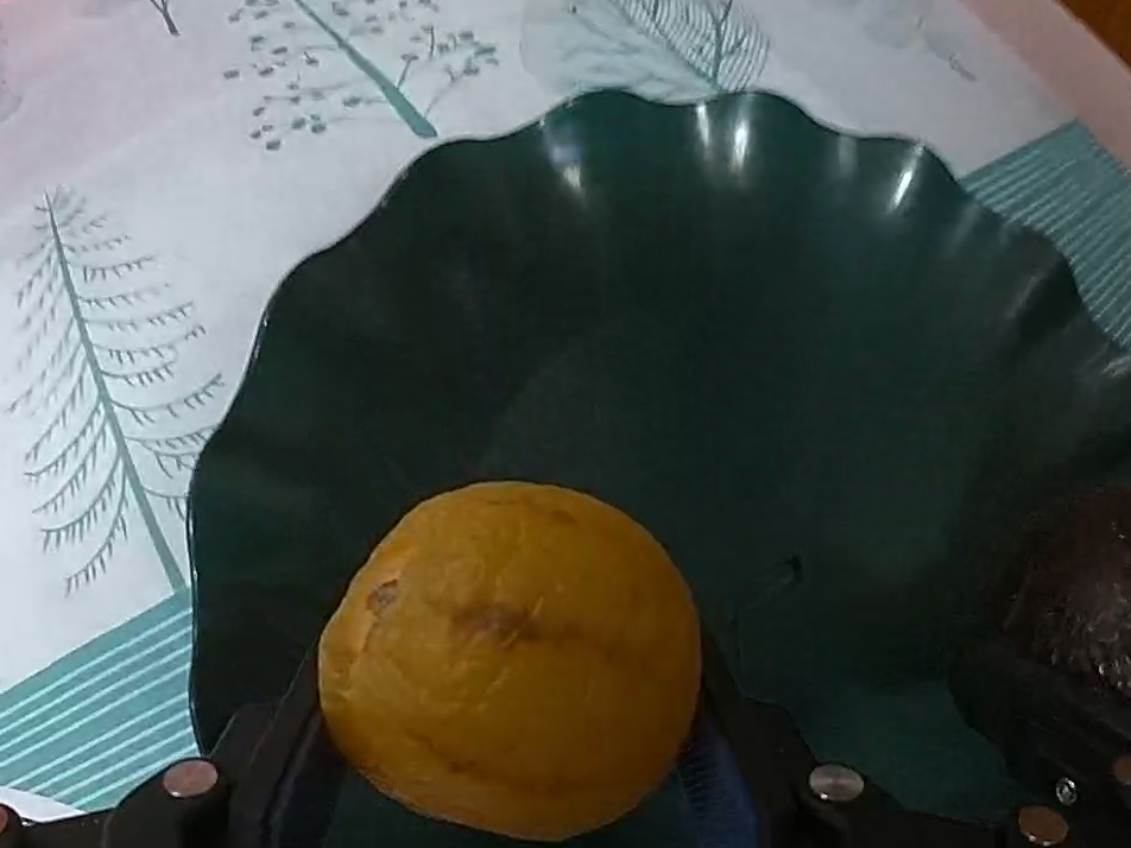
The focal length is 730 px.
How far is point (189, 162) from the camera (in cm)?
19.7
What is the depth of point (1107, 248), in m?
0.19
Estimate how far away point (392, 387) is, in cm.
15.2
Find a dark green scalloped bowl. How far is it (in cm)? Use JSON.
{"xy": [747, 324], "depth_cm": 16.7}
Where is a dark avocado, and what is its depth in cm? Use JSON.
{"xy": [1124, 593], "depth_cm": 9.0}
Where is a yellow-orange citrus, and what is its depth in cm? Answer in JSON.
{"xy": [510, 657], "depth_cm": 8.1}
